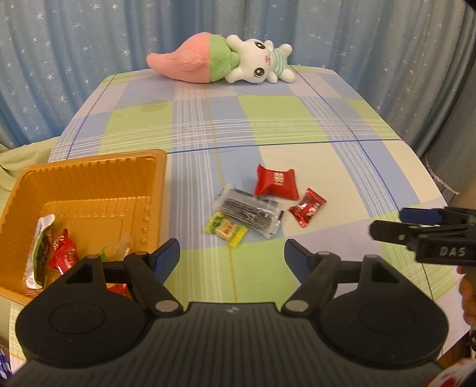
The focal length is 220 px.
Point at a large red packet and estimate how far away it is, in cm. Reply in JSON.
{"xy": [276, 182], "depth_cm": 29.8}
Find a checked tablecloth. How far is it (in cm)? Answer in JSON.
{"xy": [267, 118], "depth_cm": 43.0}
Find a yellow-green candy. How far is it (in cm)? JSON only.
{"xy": [226, 229], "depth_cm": 26.8}
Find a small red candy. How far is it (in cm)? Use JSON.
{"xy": [307, 207], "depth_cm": 28.7}
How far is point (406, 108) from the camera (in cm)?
92.0
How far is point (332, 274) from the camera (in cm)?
7.8
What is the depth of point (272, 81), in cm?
53.2
